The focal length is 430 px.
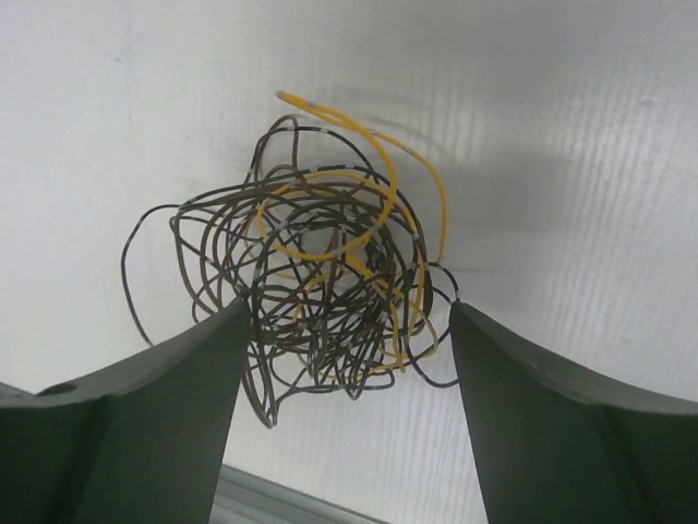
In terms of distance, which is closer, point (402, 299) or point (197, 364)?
point (197, 364)

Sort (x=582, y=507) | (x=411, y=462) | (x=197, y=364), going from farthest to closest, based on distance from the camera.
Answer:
(x=411, y=462) > (x=197, y=364) > (x=582, y=507)

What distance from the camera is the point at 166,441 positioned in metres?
0.09

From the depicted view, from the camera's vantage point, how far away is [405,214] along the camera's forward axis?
17.3 centimetres

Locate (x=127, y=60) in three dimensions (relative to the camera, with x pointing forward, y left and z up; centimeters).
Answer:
(19.8, 10.5, 9.7)

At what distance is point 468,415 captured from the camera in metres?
0.13

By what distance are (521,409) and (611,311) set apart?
0.323ft

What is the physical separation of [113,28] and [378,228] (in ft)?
0.51

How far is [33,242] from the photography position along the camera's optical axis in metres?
0.26

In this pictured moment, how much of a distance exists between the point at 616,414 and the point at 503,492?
0.175 ft

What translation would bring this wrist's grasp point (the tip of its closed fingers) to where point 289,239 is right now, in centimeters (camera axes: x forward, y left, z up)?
(4.2, 2.6, 3.0)

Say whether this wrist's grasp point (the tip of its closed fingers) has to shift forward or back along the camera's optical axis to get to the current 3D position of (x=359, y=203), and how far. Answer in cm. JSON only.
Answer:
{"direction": "forward", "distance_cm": 2.0}

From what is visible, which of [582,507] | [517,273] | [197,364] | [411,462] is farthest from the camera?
[411,462]

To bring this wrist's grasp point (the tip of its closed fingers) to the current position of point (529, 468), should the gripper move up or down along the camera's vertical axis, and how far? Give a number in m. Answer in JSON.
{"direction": "down", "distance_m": 0.022}

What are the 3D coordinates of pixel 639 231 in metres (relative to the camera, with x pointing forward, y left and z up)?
(0.150, -0.103, 0.013)

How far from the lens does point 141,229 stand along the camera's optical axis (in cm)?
22.6

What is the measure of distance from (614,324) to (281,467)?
19.0cm

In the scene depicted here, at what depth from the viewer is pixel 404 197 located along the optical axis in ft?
0.57

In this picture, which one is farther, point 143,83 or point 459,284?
point 143,83

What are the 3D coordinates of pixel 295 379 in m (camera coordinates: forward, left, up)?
(0.222, 0.029, -0.058)

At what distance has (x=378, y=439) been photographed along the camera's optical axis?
0.710 feet

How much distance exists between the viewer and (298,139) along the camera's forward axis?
0.598 feet

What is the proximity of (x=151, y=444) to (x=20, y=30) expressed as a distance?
241 millimetres

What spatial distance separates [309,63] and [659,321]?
167 mm

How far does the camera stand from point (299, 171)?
18.0cm

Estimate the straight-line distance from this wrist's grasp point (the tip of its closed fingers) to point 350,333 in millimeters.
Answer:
31

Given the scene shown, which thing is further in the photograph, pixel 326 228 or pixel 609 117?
pixel 326 228
